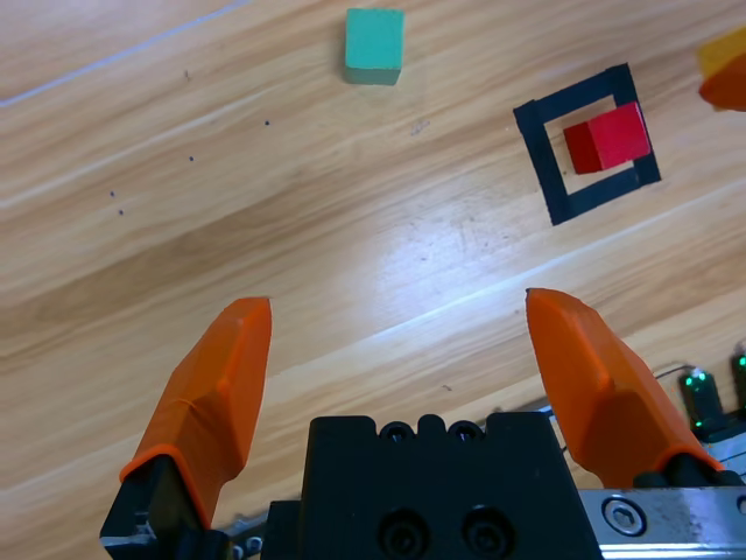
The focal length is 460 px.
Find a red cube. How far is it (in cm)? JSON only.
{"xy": [612, 139], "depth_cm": 34.0}
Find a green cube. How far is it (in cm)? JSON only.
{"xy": [374, 49], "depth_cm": 32.3}
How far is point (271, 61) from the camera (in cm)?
35.7
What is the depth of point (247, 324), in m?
0.120
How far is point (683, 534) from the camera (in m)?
0.066
